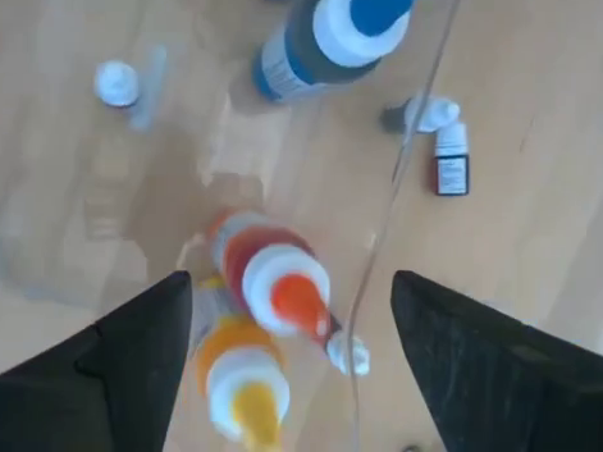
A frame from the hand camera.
Query: In the photo, does the small bottle near 451,176 appear to the left of the hand?
[1] Yes
[2] No
Result: 2
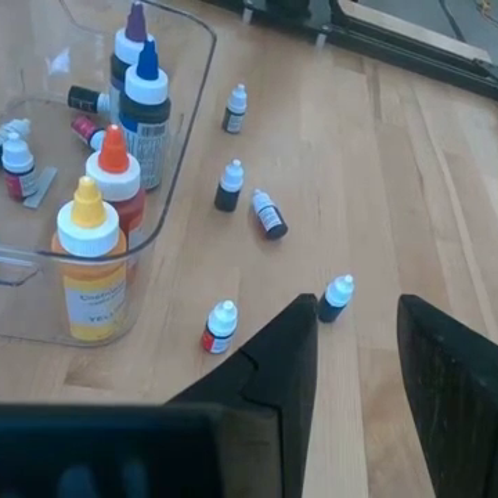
Query: In the photo, does the tiny bottle near 233,177 appear to the left of the hand?
[1] Yes
[2] No
Result: 1
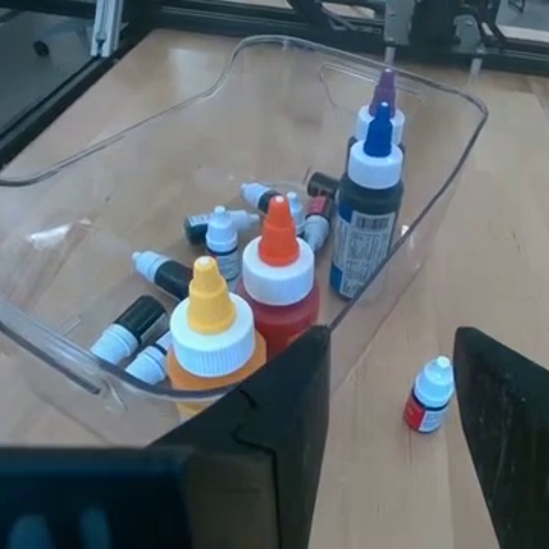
Query: In the photo, does the small bottle near 432,394 appear to the left of the hand?
[1] Yes
[2] No
Result: 2
